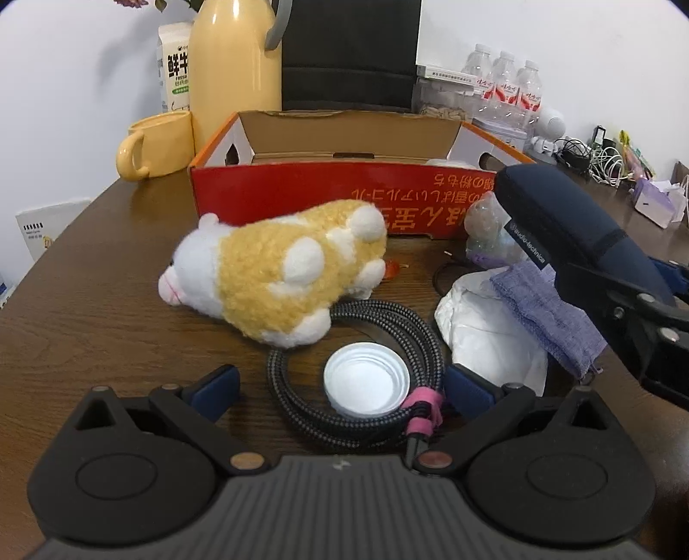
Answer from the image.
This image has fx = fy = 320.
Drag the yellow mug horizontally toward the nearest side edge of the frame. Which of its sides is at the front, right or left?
Left
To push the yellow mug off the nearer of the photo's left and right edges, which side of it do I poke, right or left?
Right
